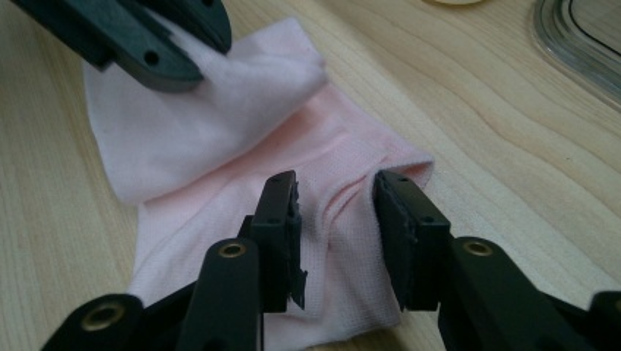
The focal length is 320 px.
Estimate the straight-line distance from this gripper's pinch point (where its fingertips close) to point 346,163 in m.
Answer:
0.013

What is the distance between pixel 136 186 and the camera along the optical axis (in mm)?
99

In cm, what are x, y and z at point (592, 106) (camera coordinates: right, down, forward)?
(10.9, -2.7, 12.2)

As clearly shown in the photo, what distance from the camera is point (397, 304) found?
8.8cm

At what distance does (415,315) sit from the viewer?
96 millimetres

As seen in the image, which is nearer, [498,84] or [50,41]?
[498,84]

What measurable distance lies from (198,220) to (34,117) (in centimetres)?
11.2

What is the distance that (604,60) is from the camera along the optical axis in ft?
0.411

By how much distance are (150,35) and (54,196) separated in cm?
9.9

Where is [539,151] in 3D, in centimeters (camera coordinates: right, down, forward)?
(8.5, -0.9, 11.7)

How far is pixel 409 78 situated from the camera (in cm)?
13.6

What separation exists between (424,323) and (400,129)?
7.0 cm

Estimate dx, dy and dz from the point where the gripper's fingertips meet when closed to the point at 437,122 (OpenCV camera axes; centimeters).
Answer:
(4.2, -2.8, 1.4)

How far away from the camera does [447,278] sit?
0.061 metres

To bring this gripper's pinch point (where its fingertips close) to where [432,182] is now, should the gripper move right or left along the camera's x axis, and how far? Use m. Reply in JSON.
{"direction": "right", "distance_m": 0.035}

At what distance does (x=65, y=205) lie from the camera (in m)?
0.127

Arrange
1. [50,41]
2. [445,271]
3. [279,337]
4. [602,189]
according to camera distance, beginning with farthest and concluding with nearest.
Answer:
[50,41]
[602,189]
[279,337]
[445,271]

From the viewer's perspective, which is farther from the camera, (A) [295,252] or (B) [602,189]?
(B) [602,189]

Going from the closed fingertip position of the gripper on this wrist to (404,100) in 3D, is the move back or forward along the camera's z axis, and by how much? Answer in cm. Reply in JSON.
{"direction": "forward", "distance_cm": 1.9}

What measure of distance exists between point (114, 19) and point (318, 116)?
0.069 meters

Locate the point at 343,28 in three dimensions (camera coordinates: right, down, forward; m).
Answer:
(0.016, -0.070, 0.151)

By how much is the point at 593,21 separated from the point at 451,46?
5.8cm

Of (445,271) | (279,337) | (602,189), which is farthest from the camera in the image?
(602,189)

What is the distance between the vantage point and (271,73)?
0.275 feet

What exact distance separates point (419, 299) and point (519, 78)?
112 mm

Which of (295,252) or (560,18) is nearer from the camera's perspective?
(295,252)

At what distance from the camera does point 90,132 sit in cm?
14.0
